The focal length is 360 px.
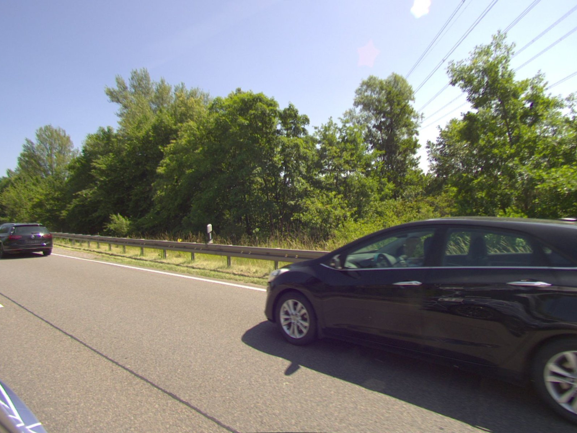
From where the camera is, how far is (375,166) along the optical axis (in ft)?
67.3

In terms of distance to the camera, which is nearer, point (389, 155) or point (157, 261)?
point (157, 261)

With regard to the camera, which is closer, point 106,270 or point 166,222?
point 106,270

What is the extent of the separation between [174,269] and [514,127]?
11871mm

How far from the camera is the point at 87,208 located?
3126 cm

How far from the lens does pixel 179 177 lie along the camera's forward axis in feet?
88.4

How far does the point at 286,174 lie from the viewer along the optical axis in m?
19.6

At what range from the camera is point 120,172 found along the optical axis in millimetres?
32500

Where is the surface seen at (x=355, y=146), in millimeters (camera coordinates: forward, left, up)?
(20905, -3925, 3947)

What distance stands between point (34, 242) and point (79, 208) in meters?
20.3

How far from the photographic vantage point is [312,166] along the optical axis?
23.6 meters

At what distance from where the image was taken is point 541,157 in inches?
426

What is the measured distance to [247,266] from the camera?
12.3 meters

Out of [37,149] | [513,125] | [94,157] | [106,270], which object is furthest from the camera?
[37,149]

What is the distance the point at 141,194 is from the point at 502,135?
26574 mm

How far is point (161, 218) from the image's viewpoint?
81.6 feet

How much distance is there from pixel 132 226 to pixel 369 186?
18739 mm

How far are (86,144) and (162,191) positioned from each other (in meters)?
16.0

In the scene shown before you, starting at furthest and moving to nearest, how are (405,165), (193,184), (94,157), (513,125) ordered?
(94,157), (405,165), (193,184), (513,125)

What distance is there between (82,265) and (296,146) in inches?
408

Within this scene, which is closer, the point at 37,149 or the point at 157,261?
the point at 157,261

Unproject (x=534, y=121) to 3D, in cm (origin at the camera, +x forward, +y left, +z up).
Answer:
(1224, -839, 314)

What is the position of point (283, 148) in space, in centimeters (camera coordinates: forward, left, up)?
(2146, 30, 393)
